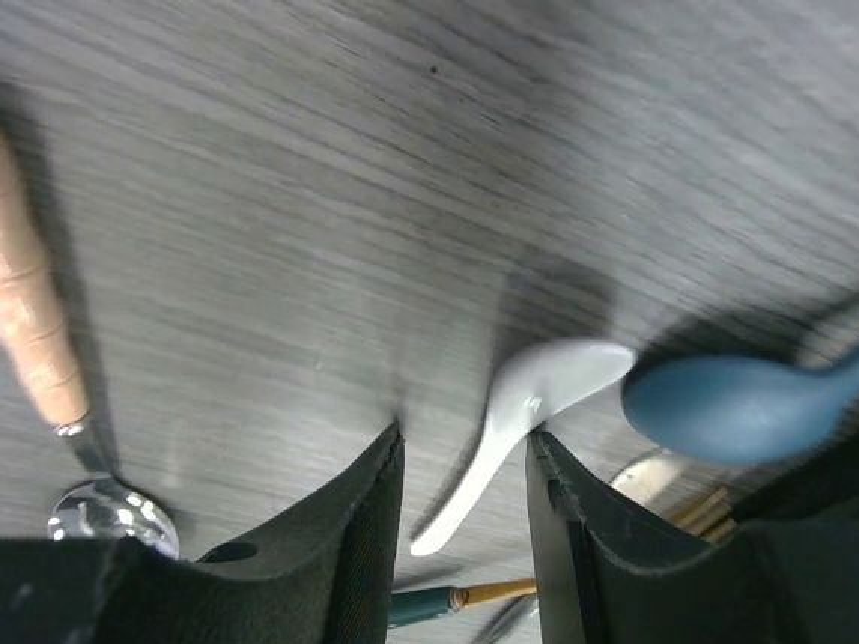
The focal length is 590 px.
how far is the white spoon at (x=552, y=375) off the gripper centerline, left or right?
0.019 meters to the right
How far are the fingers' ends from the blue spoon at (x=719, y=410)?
0.060 meters
